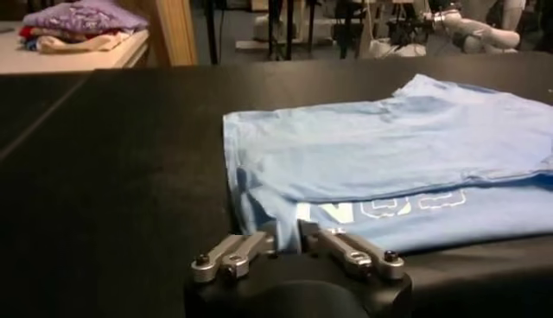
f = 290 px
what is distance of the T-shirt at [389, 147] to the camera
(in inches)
About 15.0 inches.
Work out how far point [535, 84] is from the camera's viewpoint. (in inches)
About 23.7 inches.
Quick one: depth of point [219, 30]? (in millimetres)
About 4327 millimetres.
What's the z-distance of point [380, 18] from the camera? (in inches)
About 145.6 inches.
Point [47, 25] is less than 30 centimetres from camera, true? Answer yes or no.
No.
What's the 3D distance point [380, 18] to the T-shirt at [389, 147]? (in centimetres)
About 397.9 centimetres.
